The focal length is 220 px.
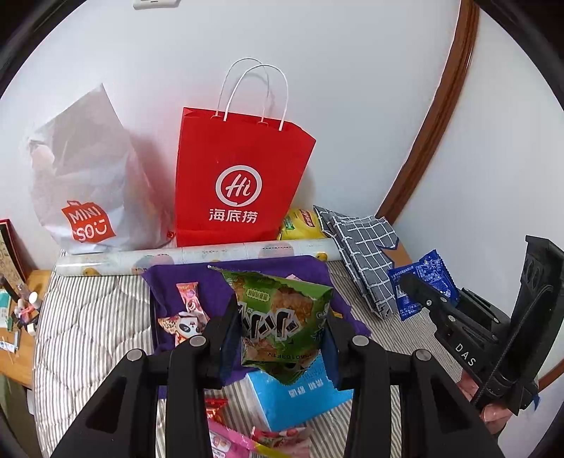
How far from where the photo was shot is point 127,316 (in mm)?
277

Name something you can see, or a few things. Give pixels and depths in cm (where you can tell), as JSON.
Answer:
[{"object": "green packet", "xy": [282, 317], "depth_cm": 8.7}, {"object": "striped bed", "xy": [92, 317]}]

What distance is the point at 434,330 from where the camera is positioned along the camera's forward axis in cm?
43.8

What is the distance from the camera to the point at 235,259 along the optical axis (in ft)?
1.32

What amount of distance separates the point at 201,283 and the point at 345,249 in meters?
0.34

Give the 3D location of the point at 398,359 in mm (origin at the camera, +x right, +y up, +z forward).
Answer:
(46, -44, 65)

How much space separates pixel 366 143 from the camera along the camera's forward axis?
0.52 metres

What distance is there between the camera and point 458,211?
48.3 centimetres

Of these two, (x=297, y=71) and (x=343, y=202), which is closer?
(x=297, y=71)

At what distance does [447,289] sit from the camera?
15.0cm

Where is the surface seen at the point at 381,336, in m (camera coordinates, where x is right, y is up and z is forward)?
(0.217, -0.192, 0.389)

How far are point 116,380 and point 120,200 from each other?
1.030 ft

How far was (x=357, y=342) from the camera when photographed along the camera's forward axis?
0.07m

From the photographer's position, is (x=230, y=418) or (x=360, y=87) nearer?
(x=230, y=418)

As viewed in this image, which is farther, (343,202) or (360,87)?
(343,202)

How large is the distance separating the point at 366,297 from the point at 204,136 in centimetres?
45.5

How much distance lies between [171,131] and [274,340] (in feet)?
1.37

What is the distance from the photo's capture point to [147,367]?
6.0 centimetres
